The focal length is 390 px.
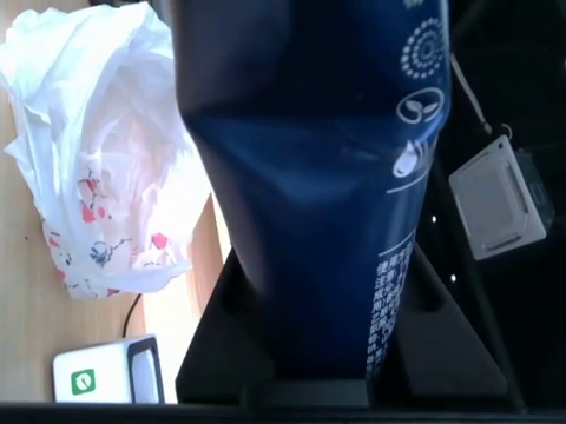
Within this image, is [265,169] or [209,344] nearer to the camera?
[265,169]

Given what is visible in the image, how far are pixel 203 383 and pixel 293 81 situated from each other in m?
0.054

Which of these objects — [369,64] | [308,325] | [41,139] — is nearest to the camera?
[369,64]

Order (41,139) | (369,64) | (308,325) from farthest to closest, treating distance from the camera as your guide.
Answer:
(41,139)
(308,325)
(369,64)

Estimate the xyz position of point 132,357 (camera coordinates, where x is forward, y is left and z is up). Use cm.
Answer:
(35.3, 13.6, -13.3)

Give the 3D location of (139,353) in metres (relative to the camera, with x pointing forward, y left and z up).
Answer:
(0.368, 0.135, -0.135)

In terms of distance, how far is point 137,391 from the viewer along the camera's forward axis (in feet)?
1.183

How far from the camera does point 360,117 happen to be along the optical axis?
1.92 inches

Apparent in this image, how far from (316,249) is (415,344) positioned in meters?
0.031

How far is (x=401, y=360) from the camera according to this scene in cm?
7.0

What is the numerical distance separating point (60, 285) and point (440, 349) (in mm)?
396

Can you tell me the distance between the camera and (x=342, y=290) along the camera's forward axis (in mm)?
63

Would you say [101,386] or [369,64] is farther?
[101,386]

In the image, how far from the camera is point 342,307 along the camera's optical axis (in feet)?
0.212

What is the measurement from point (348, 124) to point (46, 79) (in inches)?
10.98

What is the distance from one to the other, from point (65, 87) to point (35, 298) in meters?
0.179

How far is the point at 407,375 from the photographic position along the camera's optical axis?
0.222 feet

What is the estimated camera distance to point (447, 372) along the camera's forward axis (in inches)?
2.66

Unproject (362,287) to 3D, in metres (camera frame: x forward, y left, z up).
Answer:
(0.062, -0.013, -0.012)

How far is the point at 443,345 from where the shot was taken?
0.072m

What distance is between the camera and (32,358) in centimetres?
30.7

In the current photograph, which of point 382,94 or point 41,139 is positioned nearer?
point 382,94
